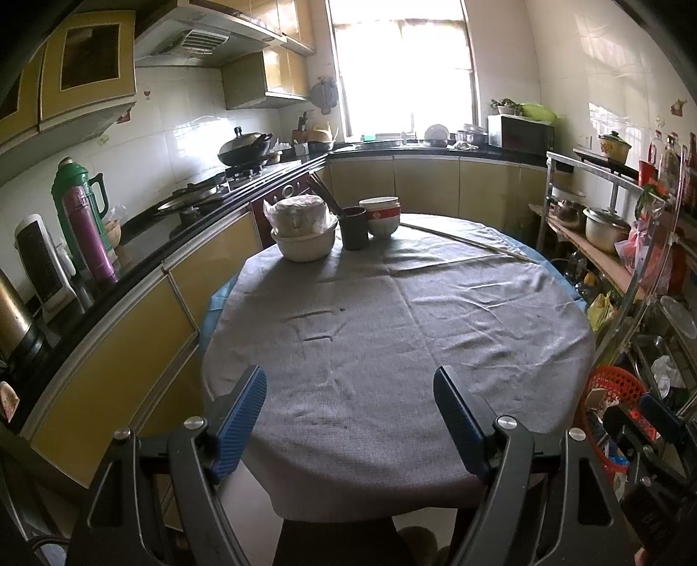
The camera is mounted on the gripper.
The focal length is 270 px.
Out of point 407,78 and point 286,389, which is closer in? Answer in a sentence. It looks like point 286,389 is nearer.
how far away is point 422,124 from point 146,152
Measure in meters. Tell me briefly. roughly 2.02 m
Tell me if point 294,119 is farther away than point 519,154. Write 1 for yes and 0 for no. 1
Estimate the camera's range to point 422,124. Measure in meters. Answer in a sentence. I'd estimate 1.84 m.
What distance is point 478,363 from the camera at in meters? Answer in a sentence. I'd say 0.38 m.
